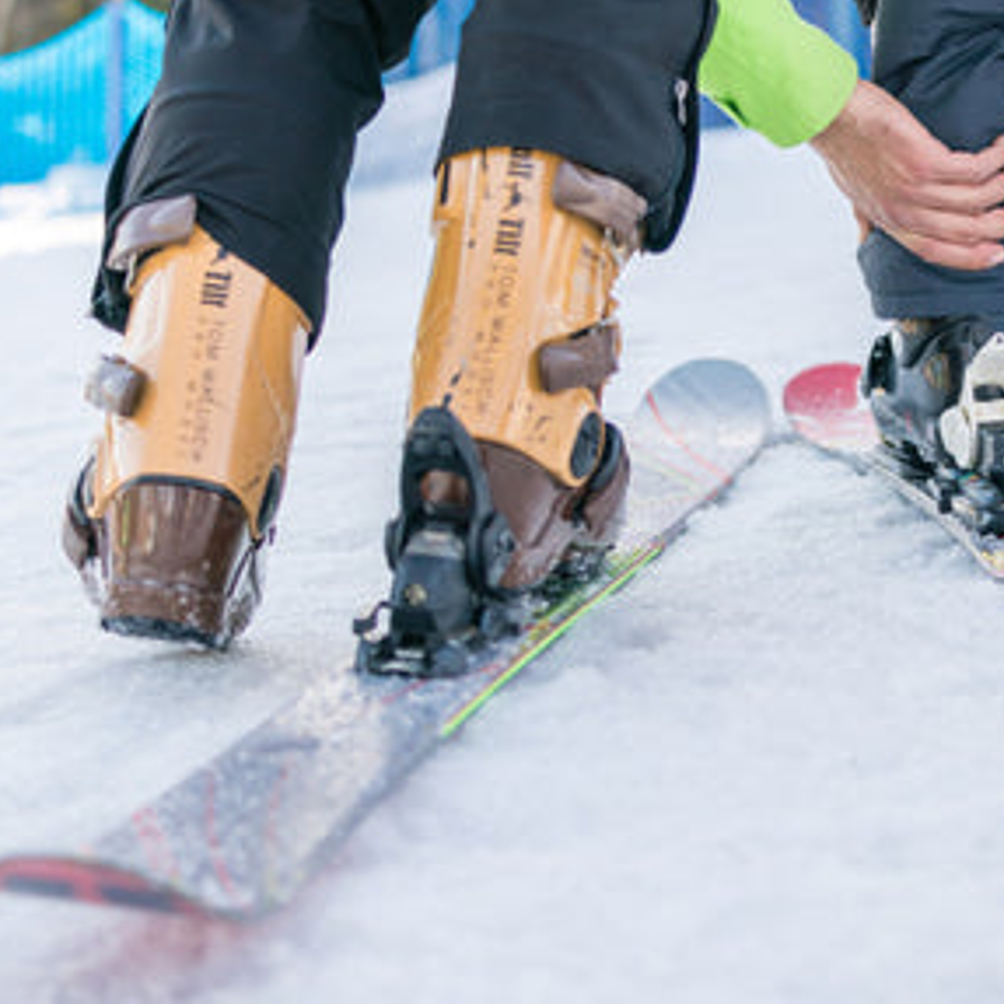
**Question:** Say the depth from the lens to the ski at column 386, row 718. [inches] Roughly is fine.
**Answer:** ~61 in

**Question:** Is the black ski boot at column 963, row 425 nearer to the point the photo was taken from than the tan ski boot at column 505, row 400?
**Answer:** No

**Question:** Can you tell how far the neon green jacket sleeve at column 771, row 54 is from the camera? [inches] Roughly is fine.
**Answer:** ~74 in

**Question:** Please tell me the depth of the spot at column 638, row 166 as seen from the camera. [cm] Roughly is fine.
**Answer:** ~171 cm

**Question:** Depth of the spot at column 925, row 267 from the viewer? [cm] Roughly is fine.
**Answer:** ~214 cm

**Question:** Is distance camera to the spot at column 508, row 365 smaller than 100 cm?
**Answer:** No

